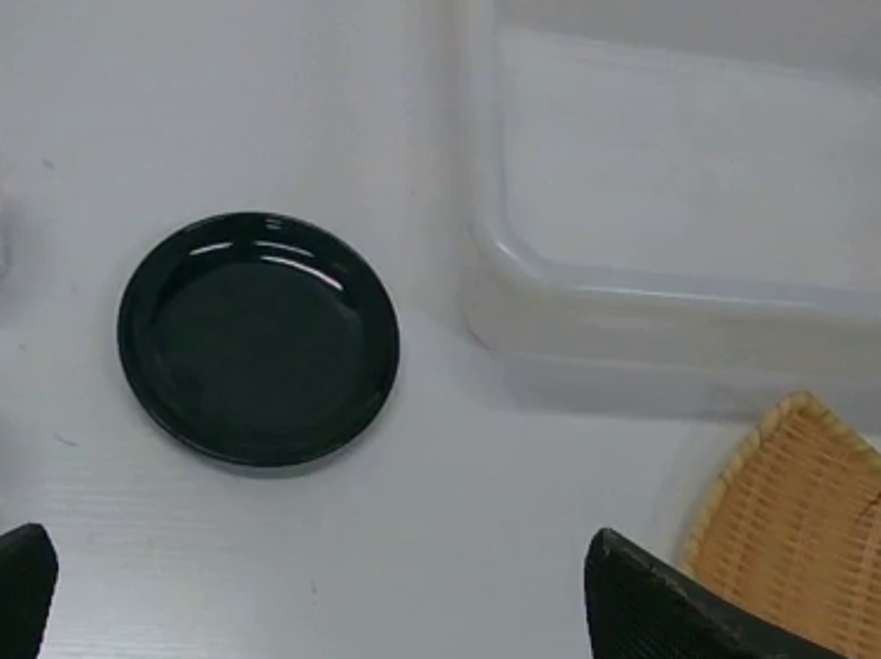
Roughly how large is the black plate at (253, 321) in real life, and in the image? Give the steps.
Actual size ≈ 14.6 cm
Opposite edges: (120, 340), (398, 340)
Size in pixels = 398 − 120 = 278 px
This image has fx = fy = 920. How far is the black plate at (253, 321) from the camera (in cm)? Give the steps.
Depth = focal length × actual size / size in pixels = 920 × 14.6 / 278 = 48.3 cm
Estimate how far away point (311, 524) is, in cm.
47.3
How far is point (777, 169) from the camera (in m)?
0.61
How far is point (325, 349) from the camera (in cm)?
49.4
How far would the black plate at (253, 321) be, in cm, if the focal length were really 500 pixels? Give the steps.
Depth = focal length × actual size / size in pixels = 500 × 14.6 / 278 = 26.3 cm
